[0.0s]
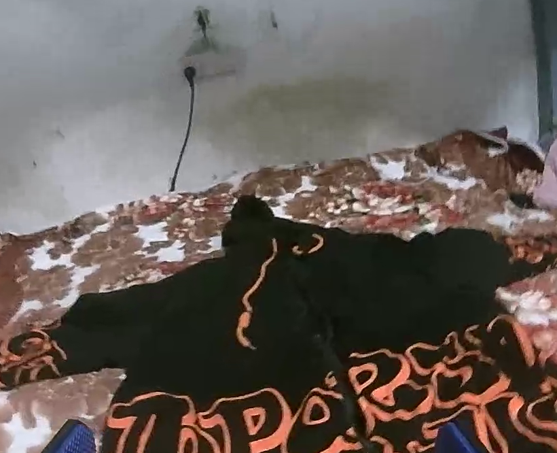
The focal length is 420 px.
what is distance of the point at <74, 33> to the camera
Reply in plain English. 1.101 meters from the camera.
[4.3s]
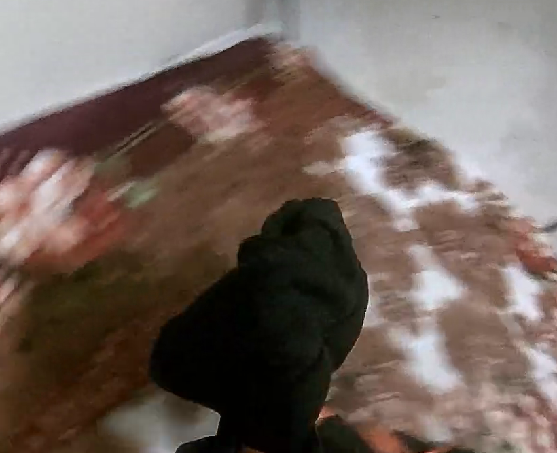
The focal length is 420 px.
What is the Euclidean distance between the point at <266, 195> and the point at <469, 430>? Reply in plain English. roughly 0.309 meters
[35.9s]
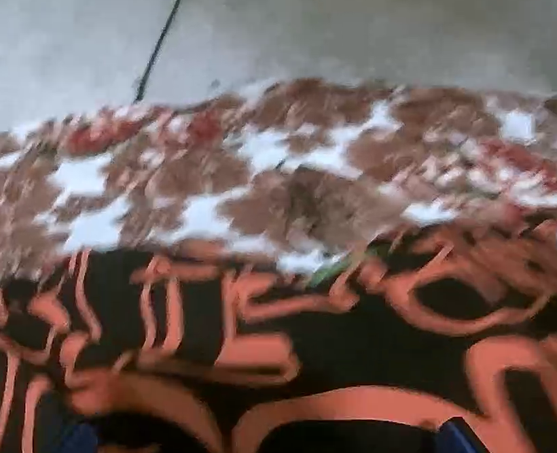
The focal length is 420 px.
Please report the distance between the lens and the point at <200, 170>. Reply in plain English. 0.547 meters, roughly.
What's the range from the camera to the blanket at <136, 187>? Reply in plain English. I'd estimate 0.509 meters.
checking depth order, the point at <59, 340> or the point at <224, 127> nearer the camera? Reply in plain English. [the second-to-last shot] That's the point at <59, 340>.
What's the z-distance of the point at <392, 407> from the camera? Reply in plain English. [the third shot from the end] About 0.381 meters from the camera.
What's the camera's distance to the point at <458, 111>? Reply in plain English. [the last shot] That's 0.662 meters.
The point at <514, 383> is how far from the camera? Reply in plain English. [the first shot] Around 0.373 meters.
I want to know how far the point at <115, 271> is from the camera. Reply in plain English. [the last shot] Roughly 0.237 meters from the viewpoint.
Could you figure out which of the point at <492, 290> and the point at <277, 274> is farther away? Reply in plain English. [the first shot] Probably the point at <277, 274>.
